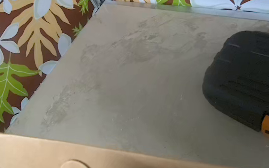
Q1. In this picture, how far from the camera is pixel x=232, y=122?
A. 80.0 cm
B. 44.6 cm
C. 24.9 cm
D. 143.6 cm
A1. B. 44.6 cm

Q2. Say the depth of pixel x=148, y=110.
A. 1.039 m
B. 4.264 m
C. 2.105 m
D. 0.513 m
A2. D. 0.513 m

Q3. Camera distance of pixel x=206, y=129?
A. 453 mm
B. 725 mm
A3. A. 453 mm

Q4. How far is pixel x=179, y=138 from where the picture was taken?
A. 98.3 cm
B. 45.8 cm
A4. B. 45.8 cm

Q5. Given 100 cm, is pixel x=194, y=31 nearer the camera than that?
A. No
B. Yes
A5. B. Yes

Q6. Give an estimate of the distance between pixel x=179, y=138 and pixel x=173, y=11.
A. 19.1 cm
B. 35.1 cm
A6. B. 35.1 cm

